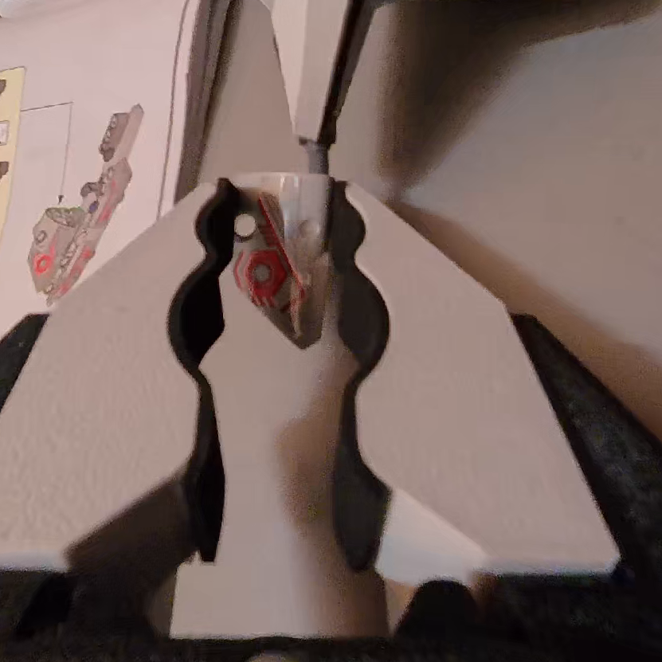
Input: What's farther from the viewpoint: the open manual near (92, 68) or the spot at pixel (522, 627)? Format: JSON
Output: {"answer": "open manual near (92, 68)"}
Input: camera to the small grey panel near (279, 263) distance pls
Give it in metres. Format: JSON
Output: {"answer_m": 0.140}
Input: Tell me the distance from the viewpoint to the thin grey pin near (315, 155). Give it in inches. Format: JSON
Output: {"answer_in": 5.3}
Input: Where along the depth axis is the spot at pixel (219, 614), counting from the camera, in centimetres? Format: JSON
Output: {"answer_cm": 15.6}
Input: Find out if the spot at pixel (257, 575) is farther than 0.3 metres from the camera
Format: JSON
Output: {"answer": false}
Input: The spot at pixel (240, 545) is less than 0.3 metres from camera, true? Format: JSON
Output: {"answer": true}
